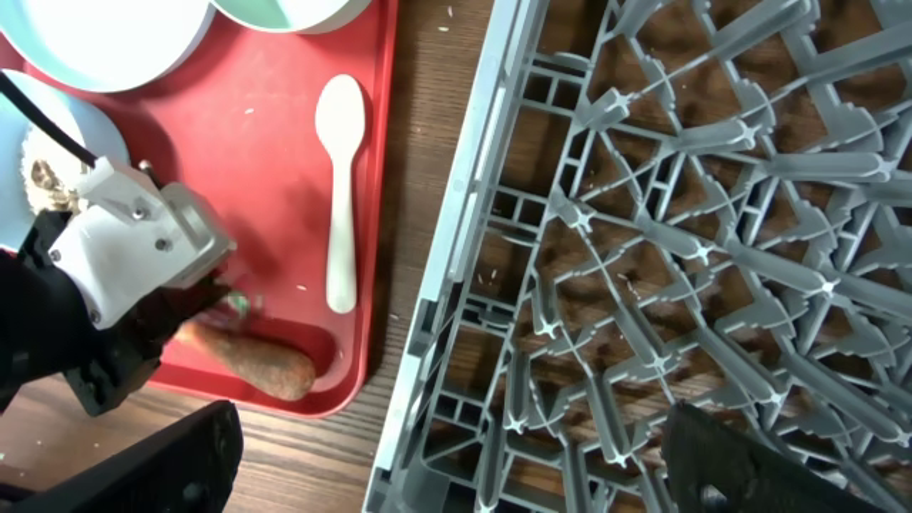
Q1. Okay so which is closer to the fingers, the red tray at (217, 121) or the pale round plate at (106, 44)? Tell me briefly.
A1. Closest is the red tray.

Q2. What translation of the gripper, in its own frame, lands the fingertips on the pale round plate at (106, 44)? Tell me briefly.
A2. Go 24.5 cm left, 7.3 cm up and 28.1 cm forward.

